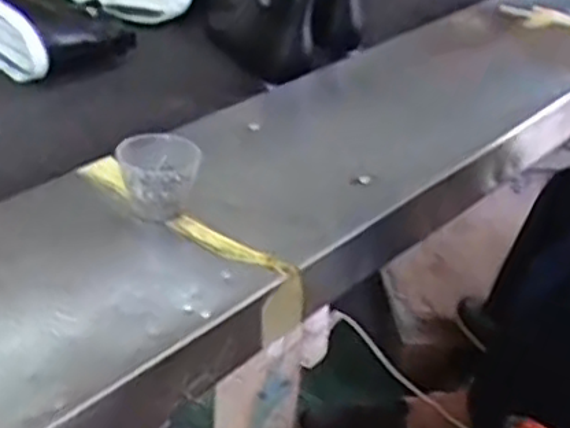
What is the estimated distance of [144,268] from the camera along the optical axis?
0.583 metres

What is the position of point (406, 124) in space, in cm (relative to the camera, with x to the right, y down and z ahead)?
(20.4, -15.1, 137.4)

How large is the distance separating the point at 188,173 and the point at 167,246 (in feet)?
0.210

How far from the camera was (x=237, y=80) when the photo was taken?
96.6 centimetres

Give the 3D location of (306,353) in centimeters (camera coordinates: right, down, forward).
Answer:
(2.4, 15.9, 92.8)

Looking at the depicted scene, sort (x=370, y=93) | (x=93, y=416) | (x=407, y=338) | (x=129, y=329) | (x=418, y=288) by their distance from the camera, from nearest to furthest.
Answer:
(x=93, y=416) < (x=129, y=329) < (x=370, y=93) < (x=407, y=338) < (x=418, y=288)

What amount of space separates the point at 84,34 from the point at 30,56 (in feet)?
0.242

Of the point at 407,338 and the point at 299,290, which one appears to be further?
the point at 407,338

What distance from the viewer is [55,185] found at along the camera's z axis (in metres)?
0.652

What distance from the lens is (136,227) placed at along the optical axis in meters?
0.620

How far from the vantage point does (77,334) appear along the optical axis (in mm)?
515

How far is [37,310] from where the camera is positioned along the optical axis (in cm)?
52.6

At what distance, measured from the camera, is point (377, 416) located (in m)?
1.383

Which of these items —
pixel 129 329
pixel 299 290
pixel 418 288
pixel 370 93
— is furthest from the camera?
pixel 418 288

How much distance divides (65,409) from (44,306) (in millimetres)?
96

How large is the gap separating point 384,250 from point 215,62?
0.322 metres

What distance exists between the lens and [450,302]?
165.7cm

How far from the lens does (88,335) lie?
515 millimetres

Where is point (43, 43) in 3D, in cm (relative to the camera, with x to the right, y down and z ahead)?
(-26.5, -18.7, 86.8)

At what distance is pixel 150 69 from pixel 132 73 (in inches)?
0.94

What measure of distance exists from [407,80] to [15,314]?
0.913 meters

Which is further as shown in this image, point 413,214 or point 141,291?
point 413,214

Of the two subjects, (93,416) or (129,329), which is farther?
(129,329)
